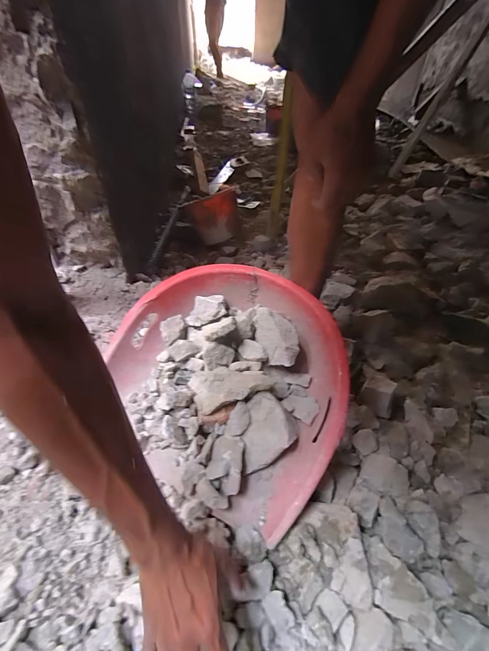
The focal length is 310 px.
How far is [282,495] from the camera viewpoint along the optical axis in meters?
0.487

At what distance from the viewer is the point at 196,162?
1651 millimetres

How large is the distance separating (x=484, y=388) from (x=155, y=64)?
2.140 meters

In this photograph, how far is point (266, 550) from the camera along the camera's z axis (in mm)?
443

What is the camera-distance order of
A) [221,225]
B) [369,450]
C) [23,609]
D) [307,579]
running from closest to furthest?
[23,609] < [307,579] < [369,450] < [221,225]

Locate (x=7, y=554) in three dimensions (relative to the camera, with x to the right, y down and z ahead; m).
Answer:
(-0.302, 0.292, 0.392)

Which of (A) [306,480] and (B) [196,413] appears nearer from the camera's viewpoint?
(A) [306,480]

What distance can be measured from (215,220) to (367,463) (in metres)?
0.872

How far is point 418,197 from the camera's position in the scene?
1.548 metres

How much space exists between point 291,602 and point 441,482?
0.359 metres

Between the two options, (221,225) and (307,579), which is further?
(221,225)

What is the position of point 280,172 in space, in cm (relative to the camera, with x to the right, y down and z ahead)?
(12.6, -53.9, 108.5)

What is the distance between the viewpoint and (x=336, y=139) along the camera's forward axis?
0.385m

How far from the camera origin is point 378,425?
631 millimetres

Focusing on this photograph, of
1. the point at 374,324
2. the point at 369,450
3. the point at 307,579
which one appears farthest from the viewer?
the point at 374,324

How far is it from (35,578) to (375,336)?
32.34 inches

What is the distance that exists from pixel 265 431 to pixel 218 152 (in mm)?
1855

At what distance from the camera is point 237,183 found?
1665mm

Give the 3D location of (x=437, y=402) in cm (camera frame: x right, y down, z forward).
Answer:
(46.2, 18.4, 73.7)

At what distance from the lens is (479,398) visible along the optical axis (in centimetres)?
71.6

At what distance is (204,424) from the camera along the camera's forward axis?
528mm

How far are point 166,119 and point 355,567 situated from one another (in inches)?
80.13

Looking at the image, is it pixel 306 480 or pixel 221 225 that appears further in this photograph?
pixel 221 225
